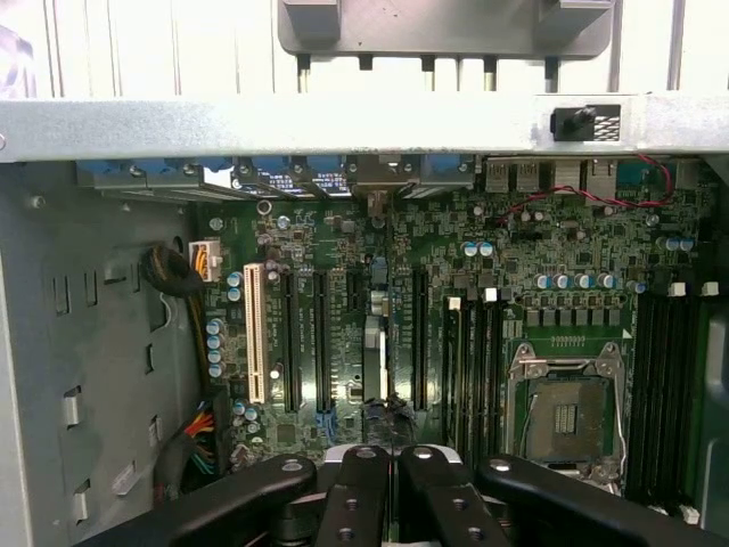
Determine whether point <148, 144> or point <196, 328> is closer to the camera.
point <148, 144>
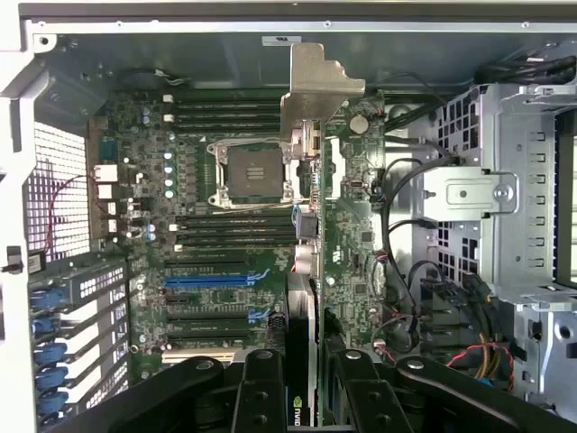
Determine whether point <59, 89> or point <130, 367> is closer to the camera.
point <59, 89>
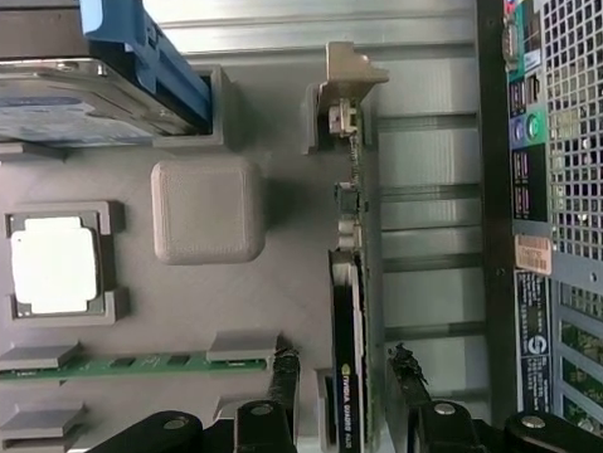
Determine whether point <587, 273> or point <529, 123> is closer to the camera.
point <587, 273>
